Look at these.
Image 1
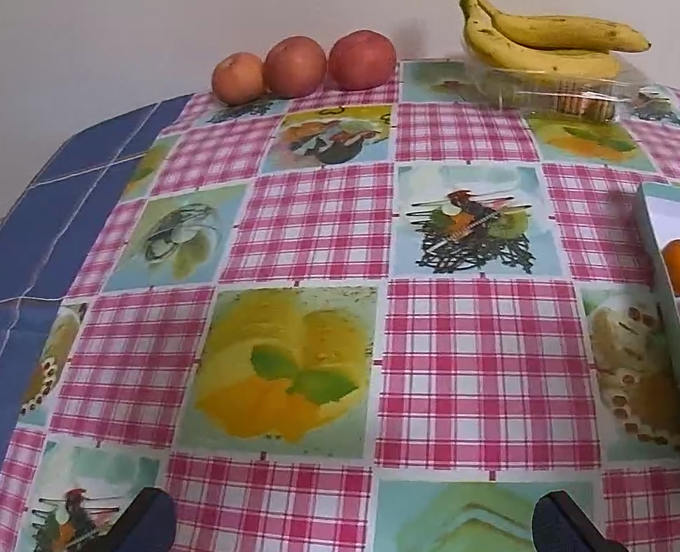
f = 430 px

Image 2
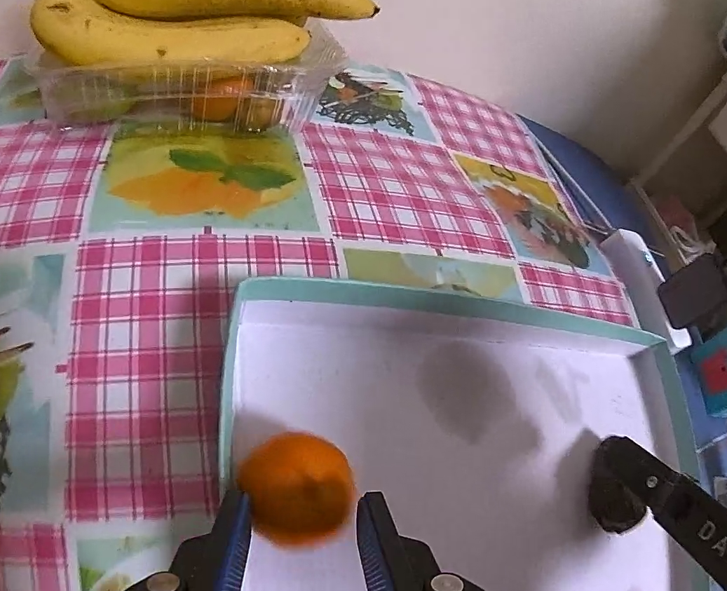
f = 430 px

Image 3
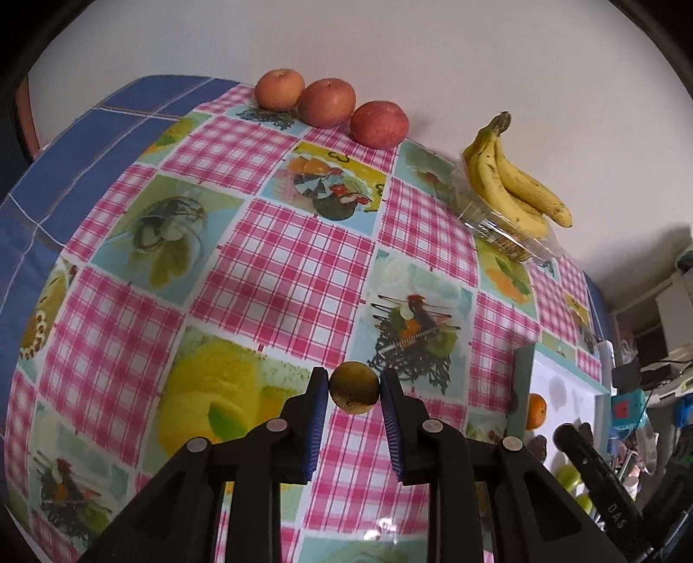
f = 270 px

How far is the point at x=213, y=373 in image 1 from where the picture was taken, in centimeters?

25.9

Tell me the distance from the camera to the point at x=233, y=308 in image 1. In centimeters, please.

29.0

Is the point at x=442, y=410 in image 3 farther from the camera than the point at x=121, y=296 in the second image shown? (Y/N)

Y

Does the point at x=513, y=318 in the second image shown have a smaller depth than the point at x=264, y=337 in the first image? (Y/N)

Y

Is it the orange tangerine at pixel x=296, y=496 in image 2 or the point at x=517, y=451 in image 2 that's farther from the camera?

point at x=517, y=451 in image 2

